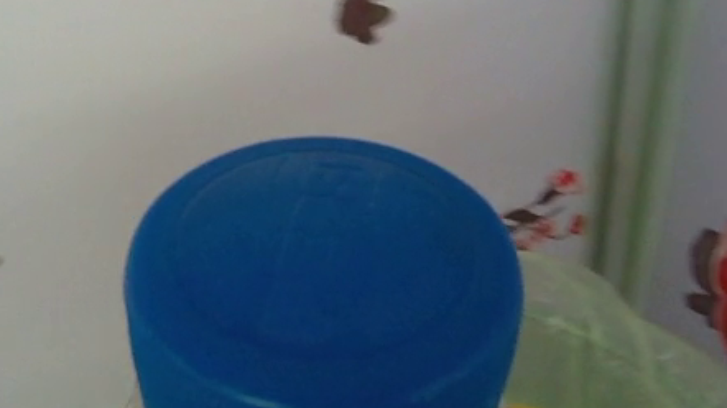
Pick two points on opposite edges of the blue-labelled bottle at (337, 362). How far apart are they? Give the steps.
Physical span ~ 3.8 cm
Endpoints: (135, 362), (510, 362)
Span in the image = 510 - 135 = 375 px
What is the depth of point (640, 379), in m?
0.276
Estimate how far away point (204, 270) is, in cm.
6.7
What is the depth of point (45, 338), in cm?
41.1
